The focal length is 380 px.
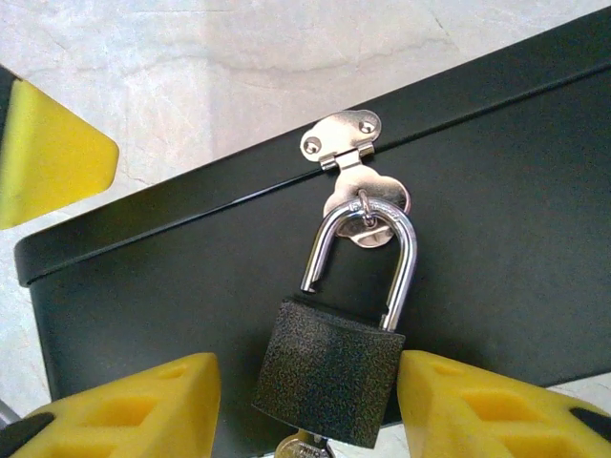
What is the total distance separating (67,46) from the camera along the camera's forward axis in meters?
0.37

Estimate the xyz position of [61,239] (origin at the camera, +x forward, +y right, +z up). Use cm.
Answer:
(12.8, -8.3, -0.3)

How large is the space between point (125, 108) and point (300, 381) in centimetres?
33.0

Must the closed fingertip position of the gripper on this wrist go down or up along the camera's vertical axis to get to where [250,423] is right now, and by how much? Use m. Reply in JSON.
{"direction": "down", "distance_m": 0.019}

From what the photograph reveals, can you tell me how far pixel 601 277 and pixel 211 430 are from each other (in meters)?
0.10

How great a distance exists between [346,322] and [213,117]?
0.27m

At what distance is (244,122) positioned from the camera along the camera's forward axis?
31.2 cm

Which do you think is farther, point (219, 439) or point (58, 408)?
point (219, 439)

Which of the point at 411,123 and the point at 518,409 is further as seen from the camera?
the point at 411,123

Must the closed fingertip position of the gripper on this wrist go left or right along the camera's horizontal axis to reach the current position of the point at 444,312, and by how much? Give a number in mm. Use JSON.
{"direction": "right", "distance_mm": 37}

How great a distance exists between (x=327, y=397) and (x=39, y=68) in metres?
0.43

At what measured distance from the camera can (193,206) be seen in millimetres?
117

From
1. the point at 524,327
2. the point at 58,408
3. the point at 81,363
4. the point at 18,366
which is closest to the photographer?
the point at 58,408

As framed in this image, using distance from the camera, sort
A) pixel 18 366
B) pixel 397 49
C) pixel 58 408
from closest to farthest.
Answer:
pixel 58 408 → pixel 397 49 → pixel 18 366

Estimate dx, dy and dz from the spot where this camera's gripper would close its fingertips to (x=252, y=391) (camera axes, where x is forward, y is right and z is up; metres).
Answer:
(0.013, -0.015, -0.011)

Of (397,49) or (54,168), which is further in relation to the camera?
(397,49)

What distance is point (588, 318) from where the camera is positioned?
0.09m

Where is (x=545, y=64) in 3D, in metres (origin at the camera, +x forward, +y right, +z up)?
(0.099, 0.065, 0.044)

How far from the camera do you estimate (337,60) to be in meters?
0.30

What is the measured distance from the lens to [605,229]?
0.300 feet

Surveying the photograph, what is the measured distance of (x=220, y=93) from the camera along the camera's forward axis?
320 mm

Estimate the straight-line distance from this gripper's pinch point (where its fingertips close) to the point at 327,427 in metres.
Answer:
0.01

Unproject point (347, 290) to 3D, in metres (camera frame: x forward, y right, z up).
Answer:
(0.104, 0.013, -0.017)

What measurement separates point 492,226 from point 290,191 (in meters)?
0.06

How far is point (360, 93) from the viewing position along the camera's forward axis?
0.29 meters

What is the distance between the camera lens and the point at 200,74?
12.89 inches

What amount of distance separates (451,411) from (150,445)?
0.05m
